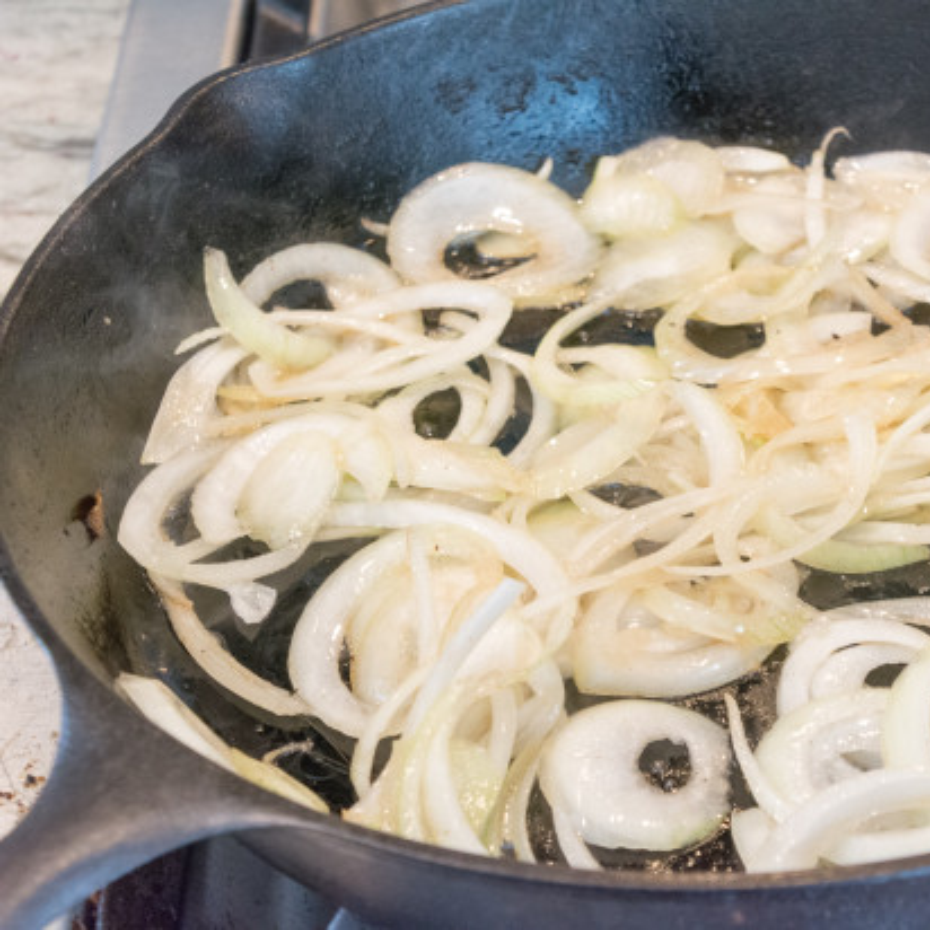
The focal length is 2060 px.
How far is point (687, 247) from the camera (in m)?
0.55
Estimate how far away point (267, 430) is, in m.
0.49
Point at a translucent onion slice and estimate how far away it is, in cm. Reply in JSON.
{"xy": [493, 213], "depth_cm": 56.5}
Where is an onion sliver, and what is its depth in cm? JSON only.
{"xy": [885, 800], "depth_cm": 41.2}
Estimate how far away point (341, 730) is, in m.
0.45
